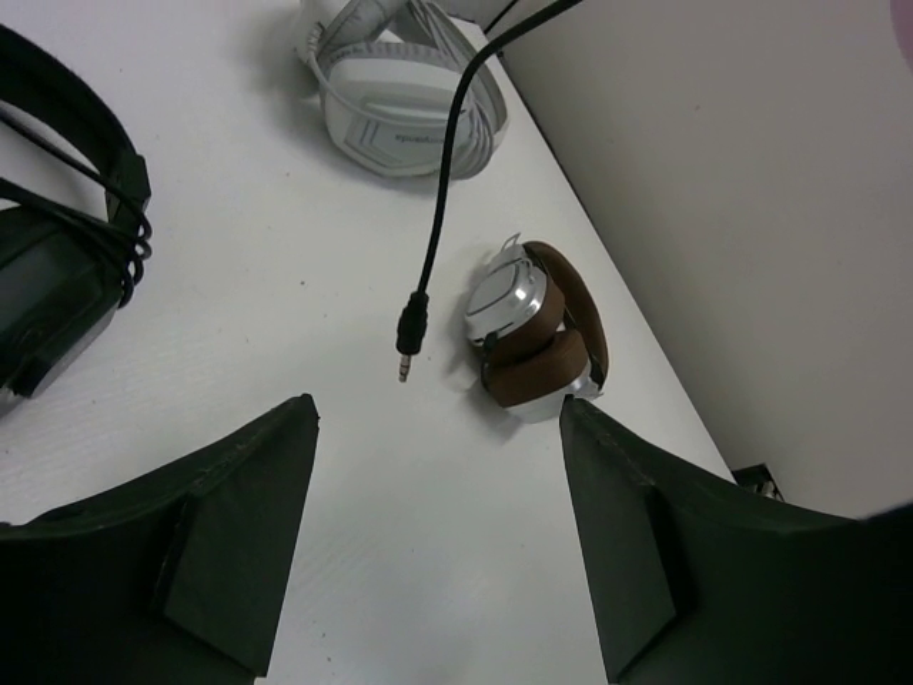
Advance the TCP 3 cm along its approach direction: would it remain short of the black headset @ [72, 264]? yep
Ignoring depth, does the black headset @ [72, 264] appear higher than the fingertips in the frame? yep
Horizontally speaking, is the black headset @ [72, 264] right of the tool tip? nope
